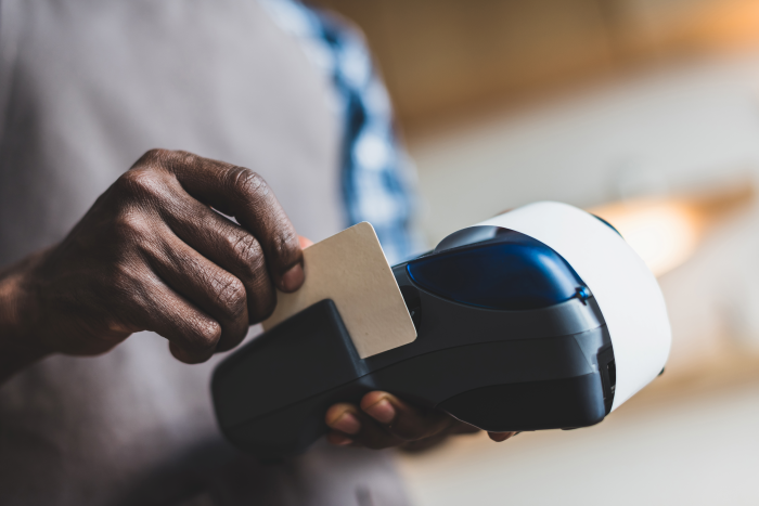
Prompt: What's the front-to-back distance from the spot at (159, 280) to the spot at (68, 431), relative to the camera?
Response: about 118mm

Prompt: i need the depth for the credit card
Response: about 267mm

Prompt: Is the spot at (208, 435) farther from the camera than the black plastic casing near (420, 372), or is it the other way around?
Response: the spot at (208, 435)

Prompt: Guess how far the spot at (171, 277) is from the lens.
Response: about 246mm

